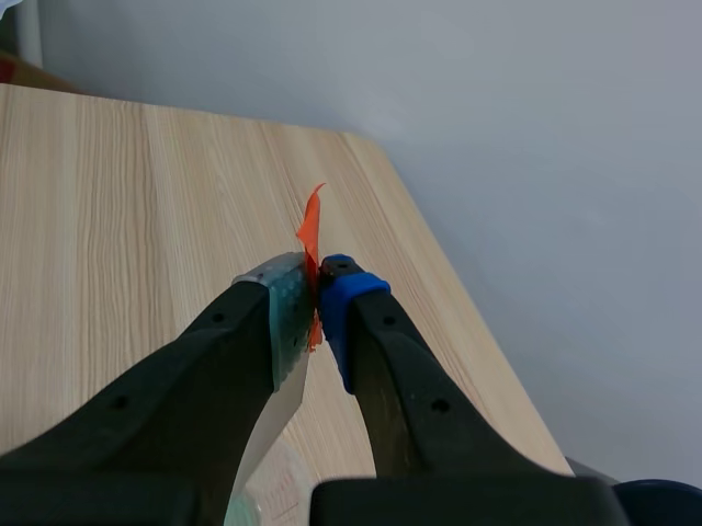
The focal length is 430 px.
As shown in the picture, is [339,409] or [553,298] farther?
[553,298]

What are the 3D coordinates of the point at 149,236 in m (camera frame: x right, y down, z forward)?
(-0.228, -0.027, 0.468)

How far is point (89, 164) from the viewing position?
49.4 centimetres

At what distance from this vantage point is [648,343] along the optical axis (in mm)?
949

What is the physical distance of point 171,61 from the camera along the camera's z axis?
0.769 meters

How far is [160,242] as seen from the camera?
1.536 ft

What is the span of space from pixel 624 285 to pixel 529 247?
21.4 cm

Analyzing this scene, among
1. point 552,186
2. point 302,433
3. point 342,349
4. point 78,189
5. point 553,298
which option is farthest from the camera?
point 553,298

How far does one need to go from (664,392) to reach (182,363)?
4.206 feet

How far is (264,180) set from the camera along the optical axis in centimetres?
60.1

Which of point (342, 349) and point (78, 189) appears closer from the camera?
point (342, 349)

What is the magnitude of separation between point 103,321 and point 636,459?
4.777ft

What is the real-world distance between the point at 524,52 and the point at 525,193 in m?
0.247

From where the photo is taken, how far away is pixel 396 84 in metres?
0.718

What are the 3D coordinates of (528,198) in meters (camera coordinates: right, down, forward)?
(0.317, -0.115, 0.795)

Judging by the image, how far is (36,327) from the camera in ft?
1.192

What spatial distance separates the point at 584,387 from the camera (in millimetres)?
1091
